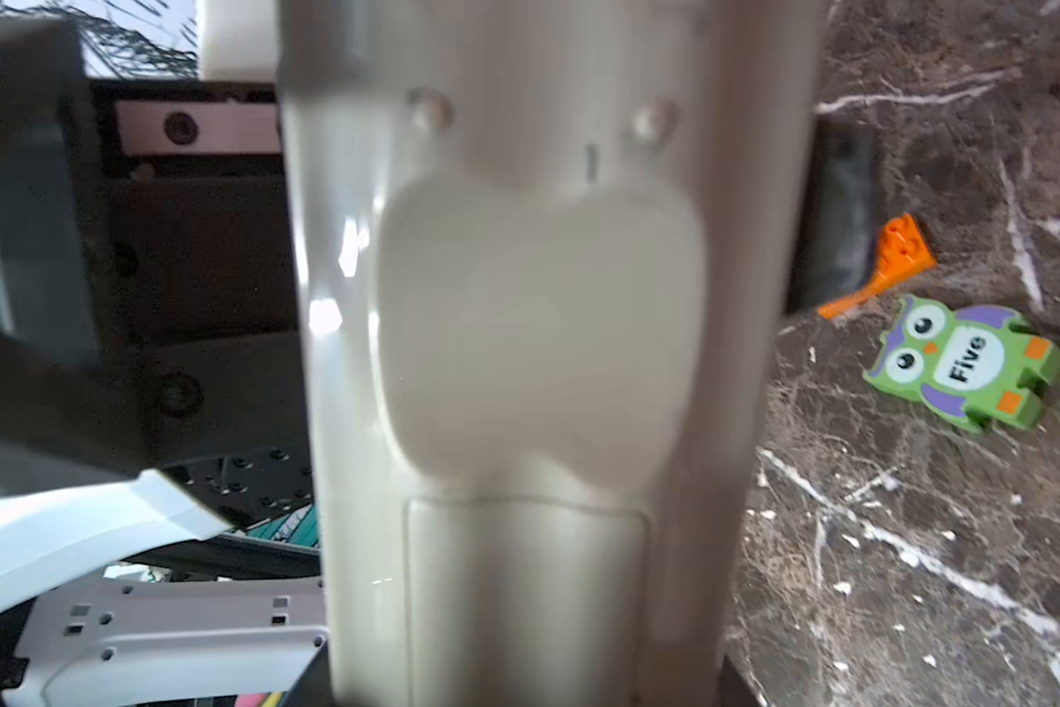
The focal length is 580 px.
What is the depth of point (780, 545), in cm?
33.7
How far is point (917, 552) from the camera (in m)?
0.281
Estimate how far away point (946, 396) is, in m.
0.276
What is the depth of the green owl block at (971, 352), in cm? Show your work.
Physical size ≈ 5.5 cm
Edge pixels: (941, 416), (993, 306)
Size in pixels = √((993 − 941)² + (416 − 306)²) = 122 px
Distance = focal length × physical size ÷ size in pixels = 580 × 5.5 ÷ 122 = 26.1 cm
